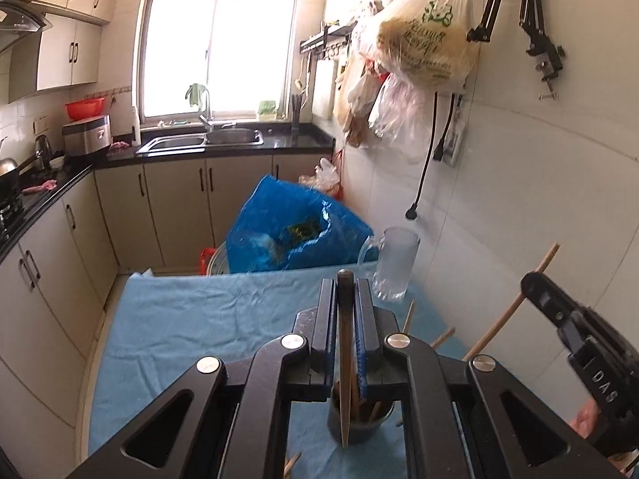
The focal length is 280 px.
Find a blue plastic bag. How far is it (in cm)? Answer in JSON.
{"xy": [289, 226], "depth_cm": 91.1}
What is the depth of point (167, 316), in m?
0.443
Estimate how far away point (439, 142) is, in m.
0.658
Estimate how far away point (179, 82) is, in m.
1.547
